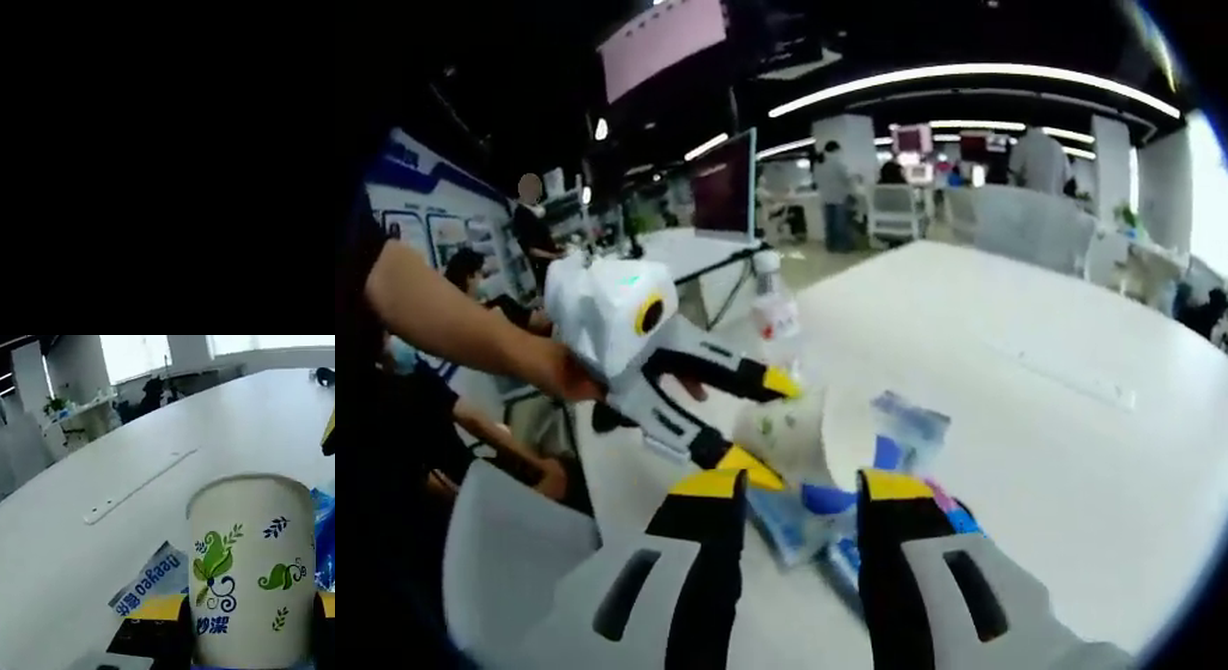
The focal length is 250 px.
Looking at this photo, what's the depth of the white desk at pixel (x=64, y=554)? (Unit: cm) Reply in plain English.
In this image, the depth of the white desk at pixel (x=64, y=554) is roughly 39.0 centimetres.

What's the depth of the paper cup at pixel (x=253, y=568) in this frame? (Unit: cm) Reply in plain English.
Relative to the camera, the paper cup at pixel (x=253, y=568) sits at a depth of 8.8 centimetres.

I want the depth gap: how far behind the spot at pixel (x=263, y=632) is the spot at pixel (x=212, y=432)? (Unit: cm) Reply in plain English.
With the spot at pixel (x=263, y=632) set to zero depth, the spot at pixel (x=212, y=432) sits at 57.2 centimetres.

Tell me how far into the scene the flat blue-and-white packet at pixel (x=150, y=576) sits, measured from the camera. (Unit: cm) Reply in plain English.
Relative to the camera, the flat blue-and-white packet at pixel (x=150, y=576) sits at a depth of 26.4 centimetres.

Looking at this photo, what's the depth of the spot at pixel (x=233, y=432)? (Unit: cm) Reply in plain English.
The spot at pixel (x=233, y=432) sits 60.6 centimetres from the camera.

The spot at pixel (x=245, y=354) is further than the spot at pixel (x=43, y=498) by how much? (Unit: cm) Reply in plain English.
The camera's distance to the spot at pixel (x=245, y=354) is greater than its distance to the spot at pixel (x=43, y=498) by 158.4 centimetres.

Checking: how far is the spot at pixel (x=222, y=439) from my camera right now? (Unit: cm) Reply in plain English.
The spot at pixel (x=222, y=439) sits 58.3 centimetres from the camera.

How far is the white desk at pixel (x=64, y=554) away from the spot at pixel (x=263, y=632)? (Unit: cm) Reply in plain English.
A string stretched from the white desk at pixel (x=64, y=554) to the spot at pixel (x=263, y=632) would measure 37.7 centimetres.

